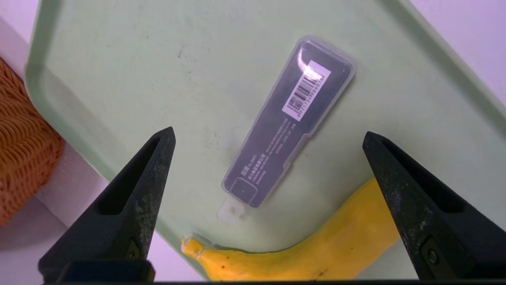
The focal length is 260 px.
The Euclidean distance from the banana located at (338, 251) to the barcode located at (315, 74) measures 10.8 cm.
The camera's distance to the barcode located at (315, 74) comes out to 14.0 cm.
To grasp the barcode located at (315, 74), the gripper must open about 1.2 cm.
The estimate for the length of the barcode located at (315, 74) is 3.3 cm.
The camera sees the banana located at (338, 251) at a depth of 15.7 cm.
